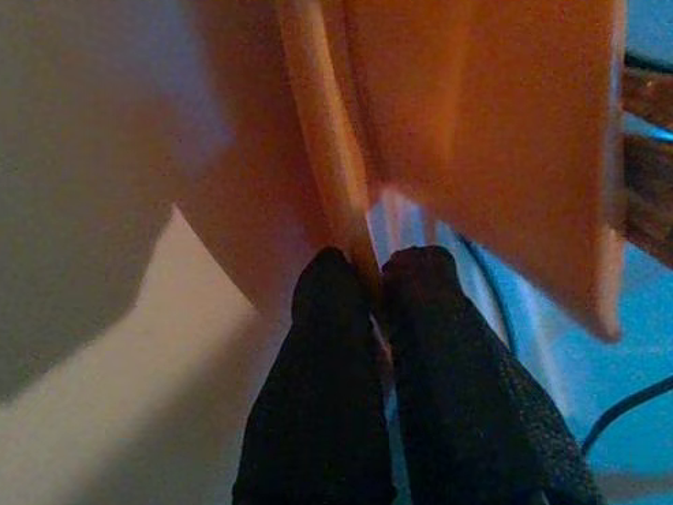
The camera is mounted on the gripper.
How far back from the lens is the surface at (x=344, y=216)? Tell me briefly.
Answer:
About 9.3 cm.
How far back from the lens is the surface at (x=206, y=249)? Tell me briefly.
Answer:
About 10.3 cm.
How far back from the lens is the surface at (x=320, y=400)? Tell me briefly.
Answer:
About 6.5 cm.
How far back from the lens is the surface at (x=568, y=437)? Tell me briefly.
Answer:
About 6.3 cm.
